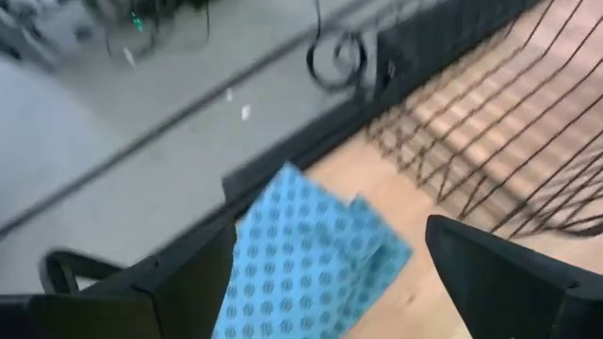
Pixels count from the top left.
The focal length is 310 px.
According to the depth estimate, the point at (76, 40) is 2.11 meters from the camera.
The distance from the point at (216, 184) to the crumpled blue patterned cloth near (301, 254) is 1.20 meters.
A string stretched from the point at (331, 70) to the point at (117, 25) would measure 1.65 meters.
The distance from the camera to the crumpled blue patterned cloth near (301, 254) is 0.24 meters.
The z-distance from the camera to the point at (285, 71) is 1.62 meters.
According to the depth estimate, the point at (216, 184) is 1.37 meters from the camera.
